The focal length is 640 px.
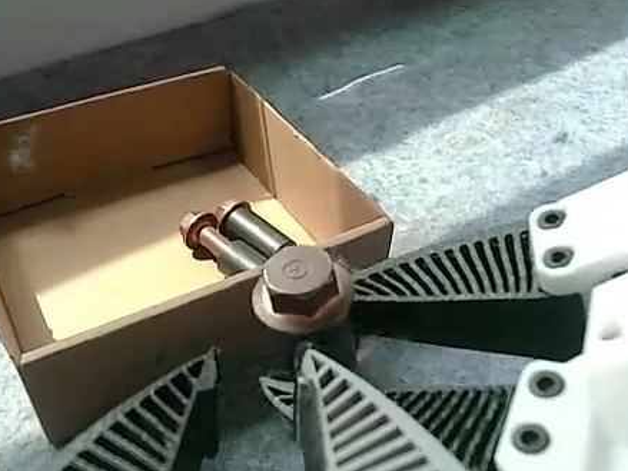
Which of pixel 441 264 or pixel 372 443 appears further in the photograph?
pixel 441 264

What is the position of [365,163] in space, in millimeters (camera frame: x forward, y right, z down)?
(388, 30, -42)

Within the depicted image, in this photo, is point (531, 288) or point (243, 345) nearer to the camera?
point (531, 288)

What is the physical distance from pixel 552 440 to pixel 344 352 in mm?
55

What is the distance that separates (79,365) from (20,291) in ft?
0.314

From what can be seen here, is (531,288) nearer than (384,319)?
Yes

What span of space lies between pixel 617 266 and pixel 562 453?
3.8 centimetres

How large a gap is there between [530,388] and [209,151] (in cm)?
30.1

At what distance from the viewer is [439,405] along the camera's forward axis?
0.128m

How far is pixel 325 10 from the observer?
555 mm

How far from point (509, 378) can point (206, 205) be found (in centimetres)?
17.6

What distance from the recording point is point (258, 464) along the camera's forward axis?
236 mm

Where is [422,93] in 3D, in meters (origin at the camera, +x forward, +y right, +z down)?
(0.455, 0.073, -0.096)

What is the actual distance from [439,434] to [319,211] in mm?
203

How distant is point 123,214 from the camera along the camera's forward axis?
33.8cm

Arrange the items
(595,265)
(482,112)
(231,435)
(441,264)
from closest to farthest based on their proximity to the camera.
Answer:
1. (595,265)
2. (441,264)
3. (231,435)
4. (482,112)

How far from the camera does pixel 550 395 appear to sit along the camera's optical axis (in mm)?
105

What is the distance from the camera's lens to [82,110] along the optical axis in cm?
32.4

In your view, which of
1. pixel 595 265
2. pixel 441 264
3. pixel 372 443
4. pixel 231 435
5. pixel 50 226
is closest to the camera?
pixel 372 443

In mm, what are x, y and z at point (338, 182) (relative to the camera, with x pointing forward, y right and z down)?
(296, 11, -24)

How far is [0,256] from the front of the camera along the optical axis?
1.011 feet

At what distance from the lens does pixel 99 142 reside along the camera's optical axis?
33.9cm

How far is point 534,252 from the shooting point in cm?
13.5
